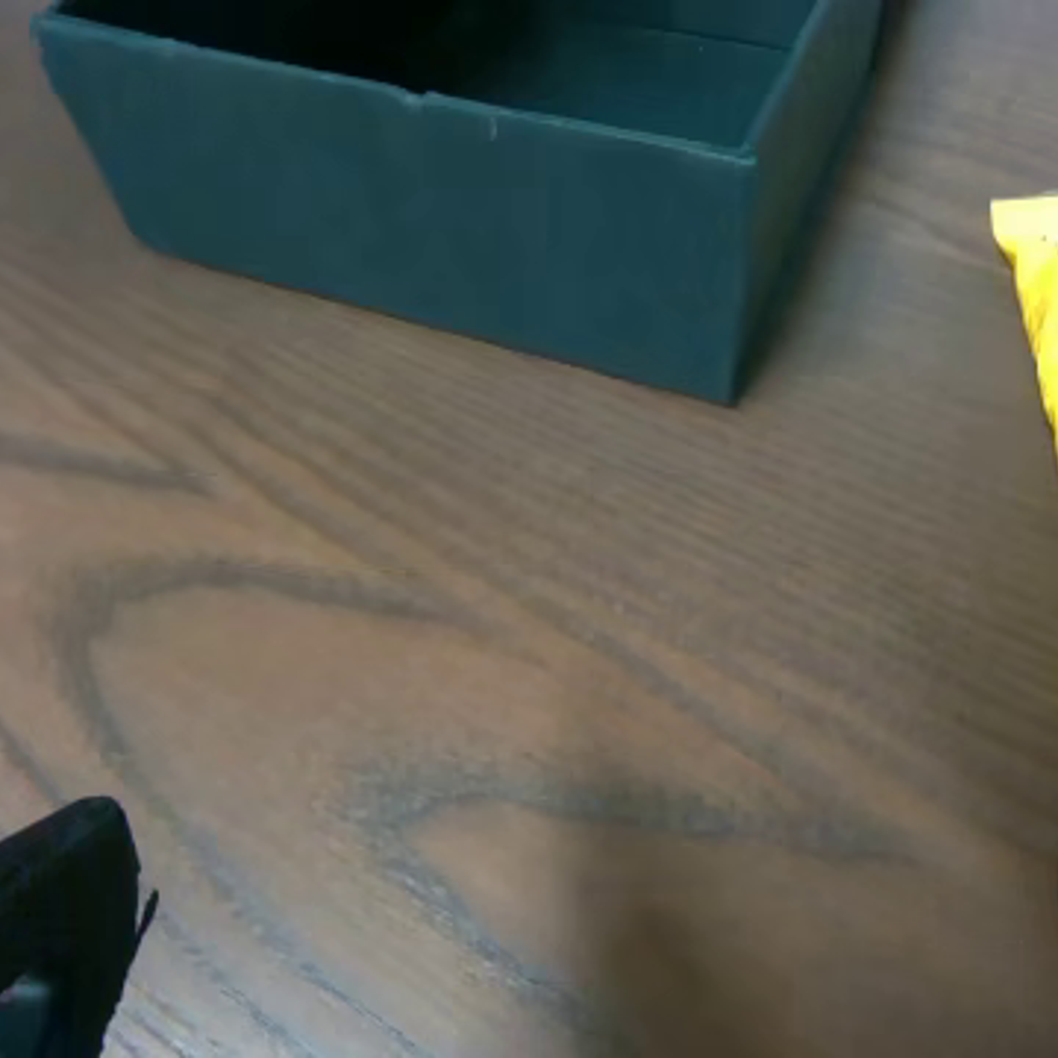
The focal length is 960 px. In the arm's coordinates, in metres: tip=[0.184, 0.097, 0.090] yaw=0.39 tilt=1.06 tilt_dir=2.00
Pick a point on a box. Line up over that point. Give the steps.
Box: pixel (545, 189)
Where the gripper would land: (618, 1034)
Gap right in the picture ≈ -0.012 m
Gap up in the picture ≈ 0.156 m
Picture right, in the arm's axes = (cos(yaw), sin(yaw)) = (cos(0.39), sin(0.39)) = (0.925, 0.380)
Picture up, in the arm's axes = (-sin(yaw), cos(yaw)) = (-0.380, 0.925)
Move = gap right · picture right + gap up · picture up = -0.012 · (0.925, 0.380) + 0.156 · (-0.380, 0.925) = (-0.070, 0.140) m
New position = tip + move = (0.184, 0.097) + (-0.070, 0.140) = (0.114, 0.237) m
Length of the move = √((-0.070)² + 0.140²) = 0.157 m
Lined up before the move (within 0.02 m)? 0.157 ≥ 0.02, so no
